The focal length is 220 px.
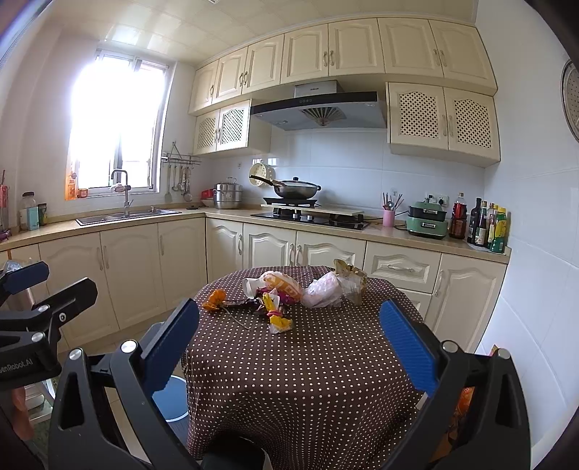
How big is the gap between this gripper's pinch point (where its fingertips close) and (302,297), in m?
0.404

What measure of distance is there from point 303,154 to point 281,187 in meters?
0.498

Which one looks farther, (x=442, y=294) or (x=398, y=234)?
(x=398, y=234)

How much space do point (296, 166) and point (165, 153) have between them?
1254mm

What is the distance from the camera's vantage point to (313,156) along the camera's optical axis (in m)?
1.777

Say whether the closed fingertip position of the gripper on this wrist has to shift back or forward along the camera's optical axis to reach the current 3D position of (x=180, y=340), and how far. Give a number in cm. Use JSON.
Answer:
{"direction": "back", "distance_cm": 4.1}

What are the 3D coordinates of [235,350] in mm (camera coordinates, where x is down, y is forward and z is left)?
(199, 343, 93)

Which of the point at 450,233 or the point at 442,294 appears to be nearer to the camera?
the point at 442,294

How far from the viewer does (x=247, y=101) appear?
65.47 inches

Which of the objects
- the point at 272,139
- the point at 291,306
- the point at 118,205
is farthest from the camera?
the point at 272,139

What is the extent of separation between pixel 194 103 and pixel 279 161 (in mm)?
1110

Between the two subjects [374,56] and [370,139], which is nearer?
[374,56]

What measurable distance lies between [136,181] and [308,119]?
163.7 centimetres

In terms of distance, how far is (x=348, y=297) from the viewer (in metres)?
0.503

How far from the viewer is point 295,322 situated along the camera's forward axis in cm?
44.7

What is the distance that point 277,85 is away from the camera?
1377 mm

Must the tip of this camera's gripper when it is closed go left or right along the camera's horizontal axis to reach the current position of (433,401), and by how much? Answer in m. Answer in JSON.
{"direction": "right", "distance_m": 0.045}

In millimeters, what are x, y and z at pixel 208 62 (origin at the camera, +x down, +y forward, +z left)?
(-1790, 1682, 826)

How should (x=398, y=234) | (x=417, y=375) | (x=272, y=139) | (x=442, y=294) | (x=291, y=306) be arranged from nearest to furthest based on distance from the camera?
(x=417, y=375) < (x=291, y=306) < (x=442, y=294) < (x=398, y=234) < (x=272, y=139)

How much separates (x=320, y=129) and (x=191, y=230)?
1326 millimetres

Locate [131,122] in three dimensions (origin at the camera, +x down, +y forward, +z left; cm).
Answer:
(-106.9, 151.2, 147.7)

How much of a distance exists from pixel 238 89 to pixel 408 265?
1805 mm

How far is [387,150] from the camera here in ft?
4.838

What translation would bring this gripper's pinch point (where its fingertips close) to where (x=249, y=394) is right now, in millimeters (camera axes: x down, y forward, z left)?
(200, 137, 59)

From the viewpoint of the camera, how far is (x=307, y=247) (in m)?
1.287

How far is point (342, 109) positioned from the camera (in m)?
1.247

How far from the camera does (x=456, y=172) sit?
1.223 metres
